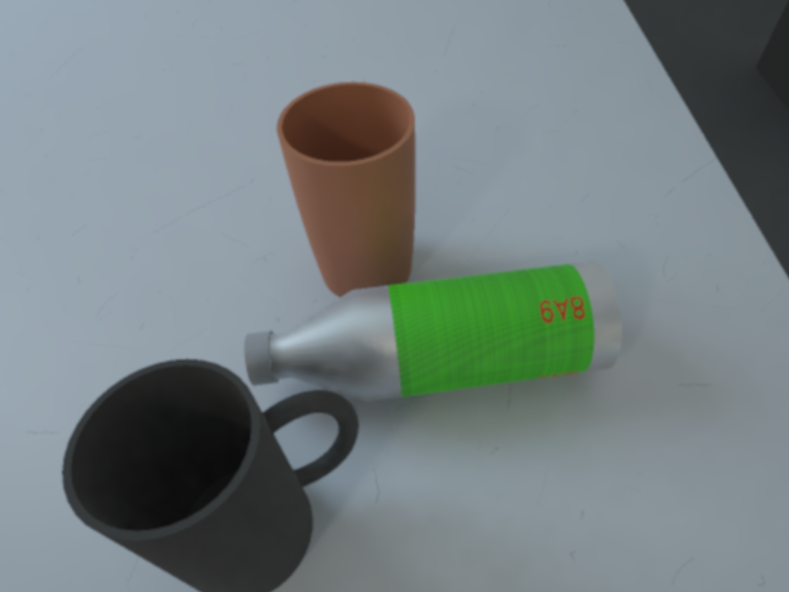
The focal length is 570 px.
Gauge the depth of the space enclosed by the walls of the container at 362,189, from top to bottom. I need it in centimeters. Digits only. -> 11.7
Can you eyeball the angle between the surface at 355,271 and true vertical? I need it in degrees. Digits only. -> 4
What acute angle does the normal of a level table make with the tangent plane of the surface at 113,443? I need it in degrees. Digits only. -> 0
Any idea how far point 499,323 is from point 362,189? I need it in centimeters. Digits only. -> 10.0
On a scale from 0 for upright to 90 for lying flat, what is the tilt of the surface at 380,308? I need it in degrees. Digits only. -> 88
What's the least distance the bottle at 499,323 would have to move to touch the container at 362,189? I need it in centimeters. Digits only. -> 2.0
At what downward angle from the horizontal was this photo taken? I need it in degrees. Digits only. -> 52
